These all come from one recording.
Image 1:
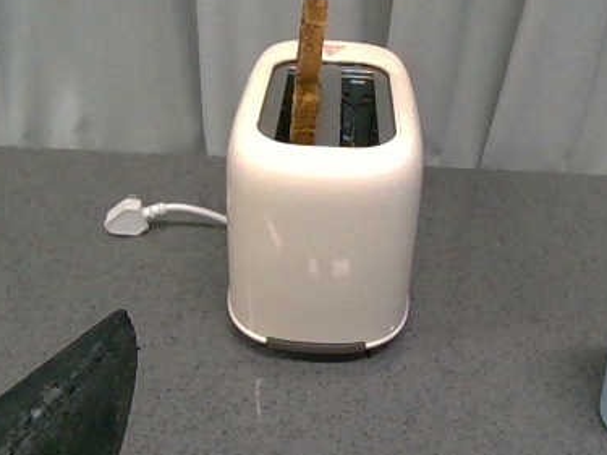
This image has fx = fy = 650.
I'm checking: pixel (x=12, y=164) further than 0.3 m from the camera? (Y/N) Y
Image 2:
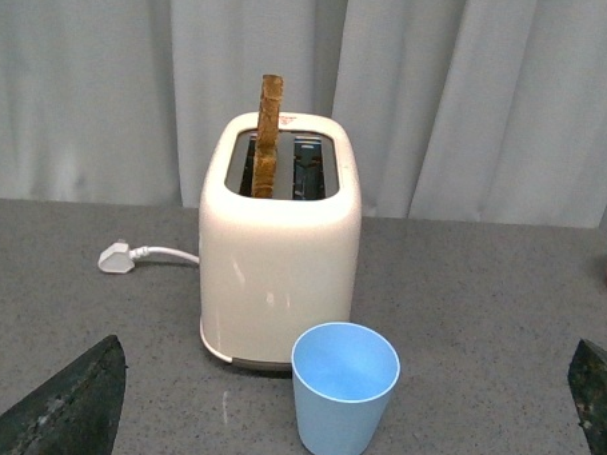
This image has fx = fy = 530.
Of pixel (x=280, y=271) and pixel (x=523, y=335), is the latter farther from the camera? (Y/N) Y
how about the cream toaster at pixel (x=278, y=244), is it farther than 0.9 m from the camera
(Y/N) N
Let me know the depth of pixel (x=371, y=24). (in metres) 0.60 m
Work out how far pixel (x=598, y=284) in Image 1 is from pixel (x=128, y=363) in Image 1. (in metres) 0.53 m
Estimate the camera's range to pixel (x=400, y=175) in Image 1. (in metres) 0.39 m
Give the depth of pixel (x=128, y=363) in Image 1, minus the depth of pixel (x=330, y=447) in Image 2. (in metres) -0.28 m
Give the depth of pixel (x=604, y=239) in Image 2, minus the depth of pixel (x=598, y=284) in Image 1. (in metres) 0.16 m
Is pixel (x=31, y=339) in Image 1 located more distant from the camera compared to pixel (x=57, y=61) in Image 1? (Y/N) N
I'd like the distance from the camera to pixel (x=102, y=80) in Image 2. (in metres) 0.63 m
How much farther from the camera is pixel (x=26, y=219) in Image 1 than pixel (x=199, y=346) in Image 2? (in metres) 0.13 m
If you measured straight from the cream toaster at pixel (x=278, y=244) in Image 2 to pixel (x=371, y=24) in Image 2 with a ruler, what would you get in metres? 0.33 m
